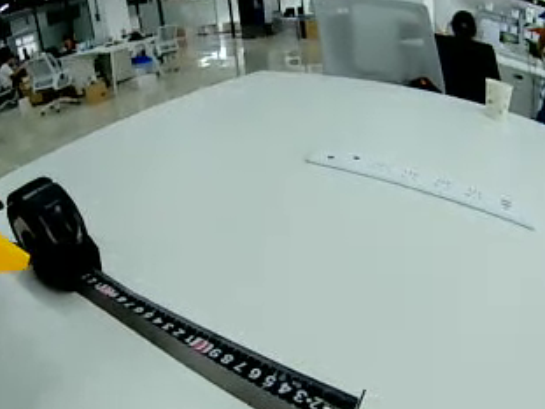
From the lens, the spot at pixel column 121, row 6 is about 4884 millimetres away.
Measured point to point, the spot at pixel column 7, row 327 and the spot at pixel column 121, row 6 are 6032 millimetres apart.
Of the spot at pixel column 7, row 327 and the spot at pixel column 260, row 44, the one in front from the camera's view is the spot at pixel column 7, row 327.
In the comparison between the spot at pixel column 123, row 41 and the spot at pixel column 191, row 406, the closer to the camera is the spot at pixel column 191, row 406.
